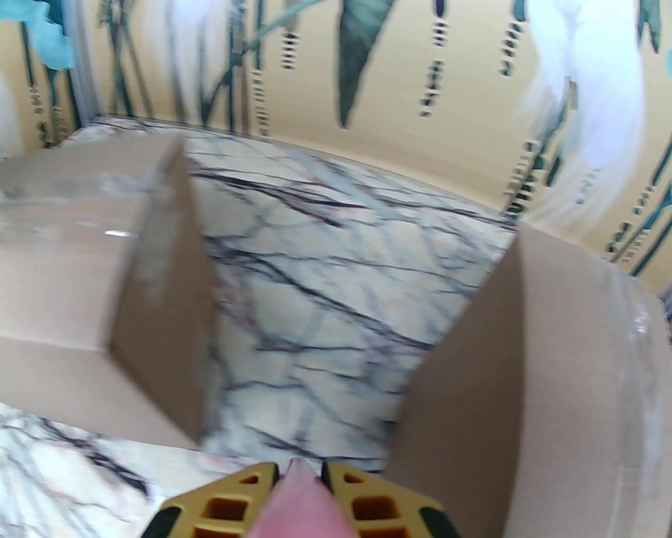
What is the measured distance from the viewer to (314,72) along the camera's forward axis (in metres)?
0.408

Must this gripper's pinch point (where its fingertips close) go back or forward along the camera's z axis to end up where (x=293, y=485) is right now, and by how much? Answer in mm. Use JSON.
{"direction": "back", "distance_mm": 20}

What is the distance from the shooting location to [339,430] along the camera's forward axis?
238 millimetres

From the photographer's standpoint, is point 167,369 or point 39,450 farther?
point 39,450

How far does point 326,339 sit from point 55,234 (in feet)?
0.724

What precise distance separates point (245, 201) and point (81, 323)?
1.012 ft

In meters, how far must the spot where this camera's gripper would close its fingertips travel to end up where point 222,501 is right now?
0.033

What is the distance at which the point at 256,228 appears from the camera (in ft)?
1.194

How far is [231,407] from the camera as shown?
0.803 ft

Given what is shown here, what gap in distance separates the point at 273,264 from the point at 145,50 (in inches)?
17.67

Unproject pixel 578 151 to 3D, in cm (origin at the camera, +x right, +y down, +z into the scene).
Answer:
(36.0, -15.7, 32.1)

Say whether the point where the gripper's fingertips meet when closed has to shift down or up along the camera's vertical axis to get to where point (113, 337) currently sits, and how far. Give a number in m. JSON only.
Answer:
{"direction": "up", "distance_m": 0.028}

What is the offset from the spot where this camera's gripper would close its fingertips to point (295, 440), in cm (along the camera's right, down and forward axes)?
(-0.7, 7.1, 14.2)

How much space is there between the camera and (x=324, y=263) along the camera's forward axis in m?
0.338

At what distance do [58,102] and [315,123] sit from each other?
1.676ft

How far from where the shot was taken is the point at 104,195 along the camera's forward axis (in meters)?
0.131

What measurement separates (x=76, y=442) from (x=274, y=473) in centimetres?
23.0

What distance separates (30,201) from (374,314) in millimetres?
273

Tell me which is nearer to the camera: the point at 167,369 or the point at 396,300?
the point at 167,369

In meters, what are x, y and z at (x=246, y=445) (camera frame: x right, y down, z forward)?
(-0.040, 0.123, 0.227)

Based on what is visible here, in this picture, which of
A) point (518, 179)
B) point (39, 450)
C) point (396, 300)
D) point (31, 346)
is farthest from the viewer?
point (518, 179)

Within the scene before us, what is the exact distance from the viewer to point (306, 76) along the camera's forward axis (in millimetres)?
416

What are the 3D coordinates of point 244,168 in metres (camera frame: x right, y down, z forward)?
(-0.073, -0.131, 0.433)

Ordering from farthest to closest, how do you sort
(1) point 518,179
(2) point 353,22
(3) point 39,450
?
(1) point 518,179 → (2) point 353,22 → (3) point 39,450

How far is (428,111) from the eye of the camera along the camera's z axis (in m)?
0.389

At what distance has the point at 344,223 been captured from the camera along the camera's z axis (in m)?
0.378

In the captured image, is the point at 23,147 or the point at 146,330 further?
the point at 23,147
